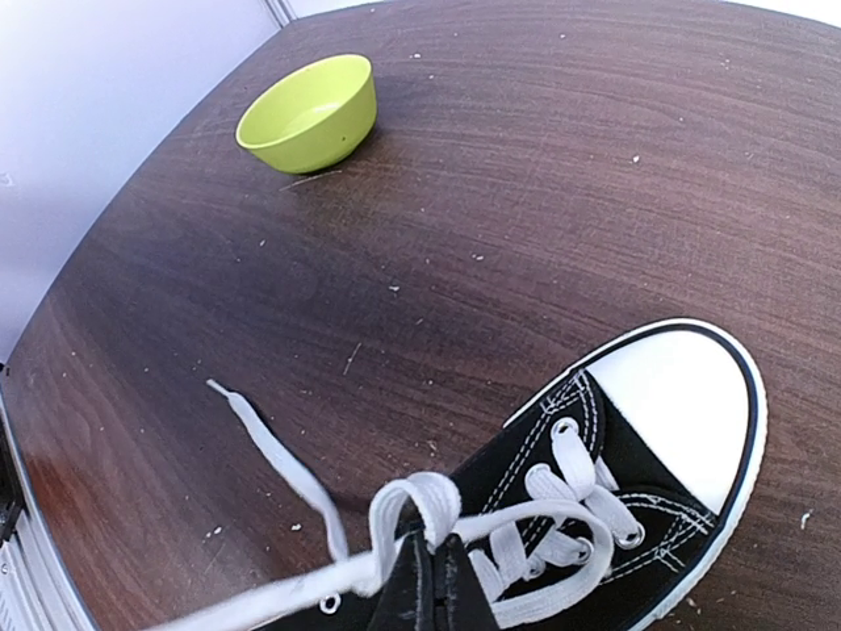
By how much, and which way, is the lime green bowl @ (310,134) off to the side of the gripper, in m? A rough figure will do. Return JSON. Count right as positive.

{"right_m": -0.08}

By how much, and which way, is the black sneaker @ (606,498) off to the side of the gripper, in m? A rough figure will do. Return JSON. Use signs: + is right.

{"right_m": 0.05}

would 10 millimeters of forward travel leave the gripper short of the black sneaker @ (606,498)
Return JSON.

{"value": true}

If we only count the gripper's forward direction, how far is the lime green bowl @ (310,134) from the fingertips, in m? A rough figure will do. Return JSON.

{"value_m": 0.23}

